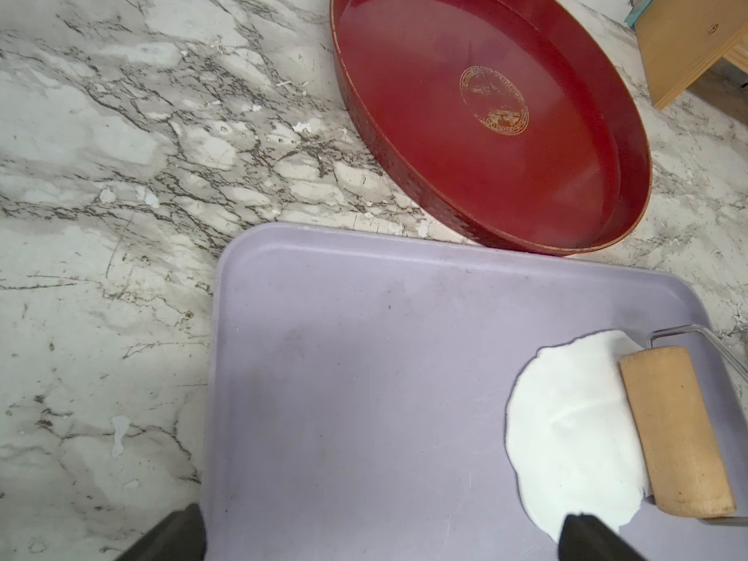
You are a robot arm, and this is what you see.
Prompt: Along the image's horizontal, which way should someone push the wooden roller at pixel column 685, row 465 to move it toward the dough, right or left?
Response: Left

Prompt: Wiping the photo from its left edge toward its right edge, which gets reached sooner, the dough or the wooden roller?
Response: The dough

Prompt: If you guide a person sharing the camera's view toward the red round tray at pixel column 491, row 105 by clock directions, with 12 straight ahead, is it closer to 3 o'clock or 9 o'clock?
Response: 3 o'clock

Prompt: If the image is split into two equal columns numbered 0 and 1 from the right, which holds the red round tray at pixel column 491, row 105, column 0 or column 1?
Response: Column 0

